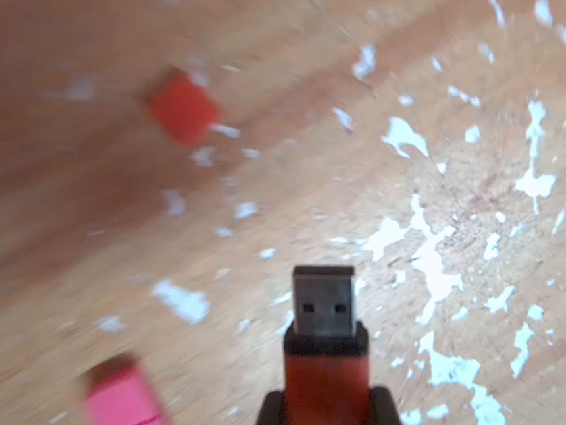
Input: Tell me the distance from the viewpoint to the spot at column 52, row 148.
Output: Roughly 5.8 inches from the viewpoint.
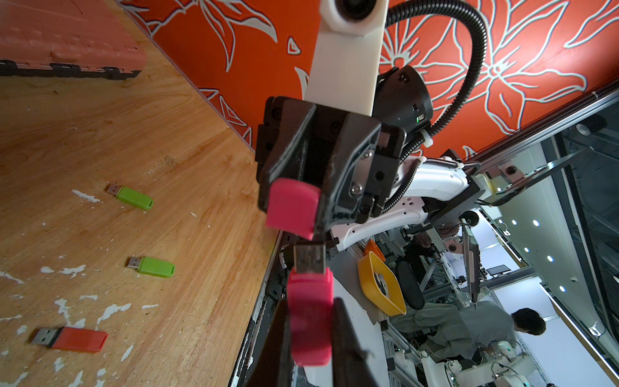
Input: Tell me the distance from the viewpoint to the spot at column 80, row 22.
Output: Roughly 13.1 inches from the viewpoint.
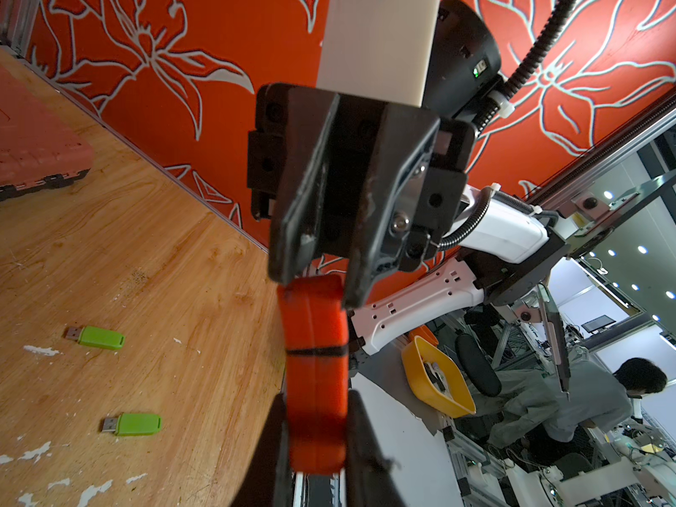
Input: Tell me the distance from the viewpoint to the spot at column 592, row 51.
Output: Roughly 21.6 inches from the viewpoint.
